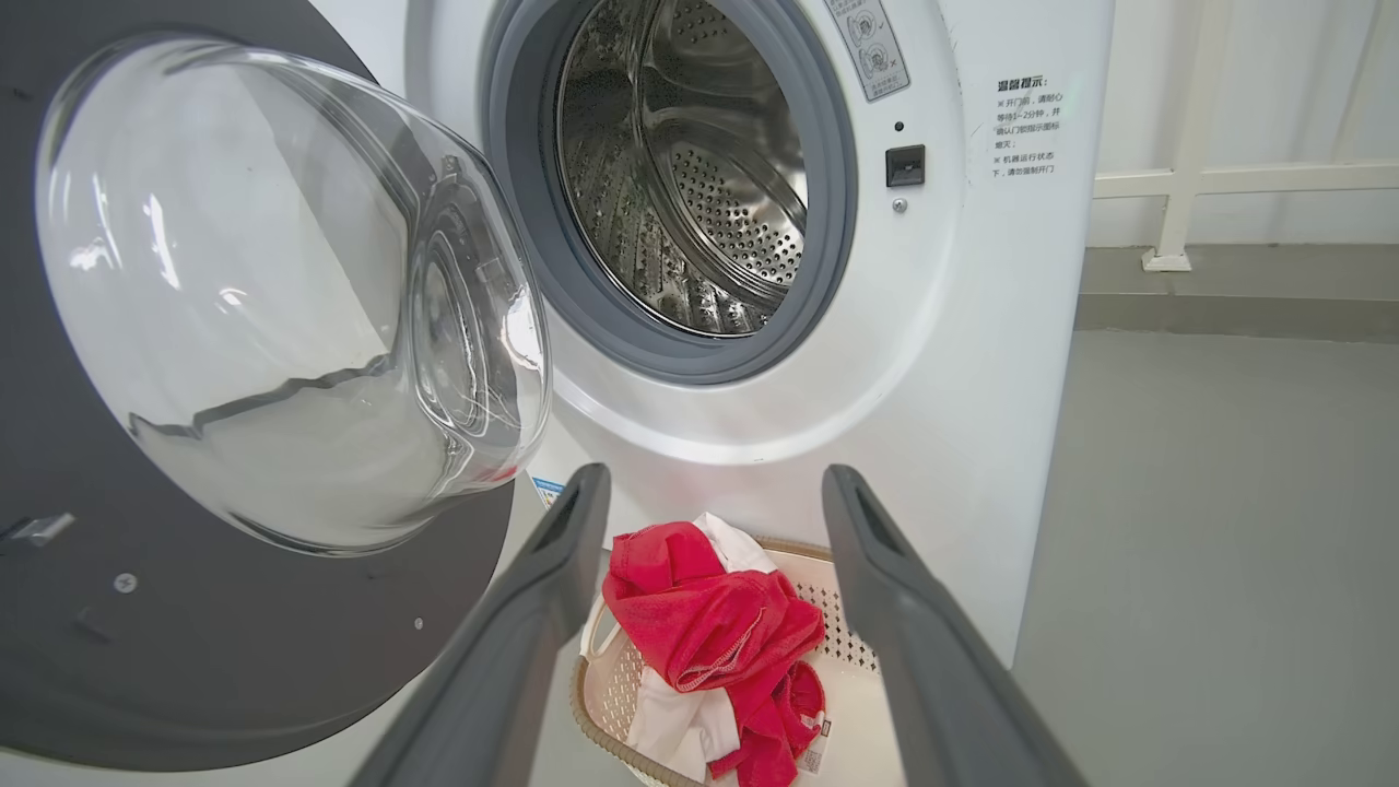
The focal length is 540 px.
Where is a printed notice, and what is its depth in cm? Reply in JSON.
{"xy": [1027, 100], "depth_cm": 25.3}
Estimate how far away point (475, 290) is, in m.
0.339
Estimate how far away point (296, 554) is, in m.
0.250
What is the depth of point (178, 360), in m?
0.200
